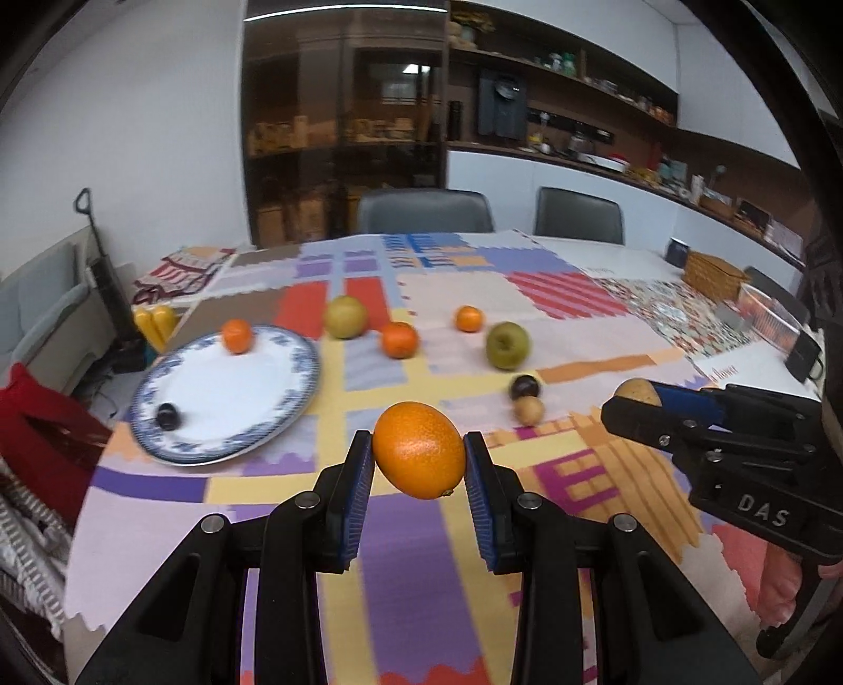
Horizontal centring requires the blue-rimmed plate located at 232,403 to move toward the right.
versus the blue-rimmed plate located at 232,403, the orange located at 417,448 in camera depth: closer
In distance from the camera, the orange located at 417,448 compared with the dark small fruit located at 525,386 is closer.
To reach the blue-rimmed plate located at 232,403, the dark small fruit located at 525,386 would have to move horizontally in the image, toward the left.
